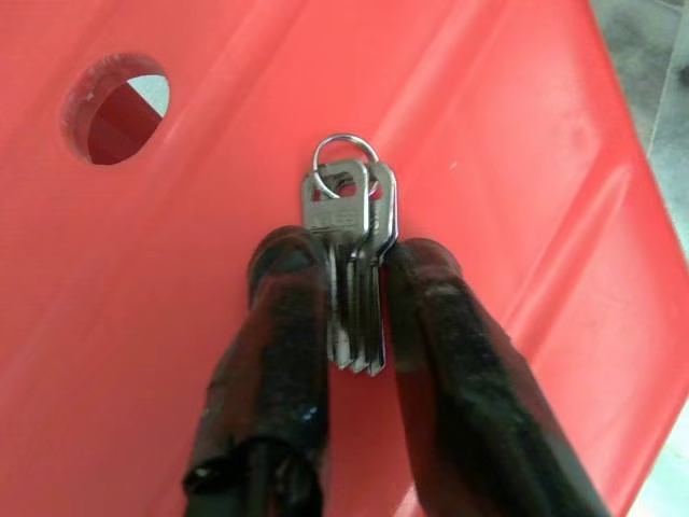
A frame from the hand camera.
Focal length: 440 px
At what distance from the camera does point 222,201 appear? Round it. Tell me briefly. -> 4in or so.
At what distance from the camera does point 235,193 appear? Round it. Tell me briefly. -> 4in or so.
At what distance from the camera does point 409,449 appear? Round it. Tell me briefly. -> 3in or so.
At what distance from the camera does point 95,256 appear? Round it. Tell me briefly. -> 4in or so.
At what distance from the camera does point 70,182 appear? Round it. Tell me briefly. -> 4in or so.
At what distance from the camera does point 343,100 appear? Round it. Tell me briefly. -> 4in or so.
